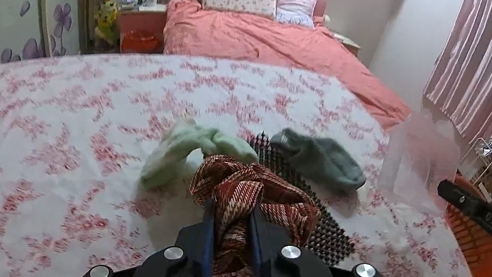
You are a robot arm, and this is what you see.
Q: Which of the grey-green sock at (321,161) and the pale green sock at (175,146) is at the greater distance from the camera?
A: grey-green sock
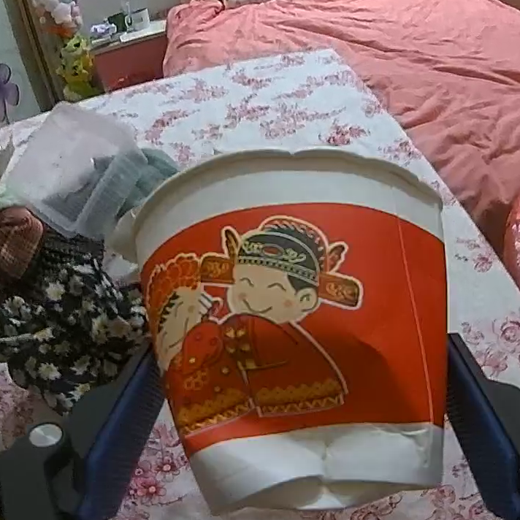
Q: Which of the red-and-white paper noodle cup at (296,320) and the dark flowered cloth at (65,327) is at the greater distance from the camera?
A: dark flowered cloth
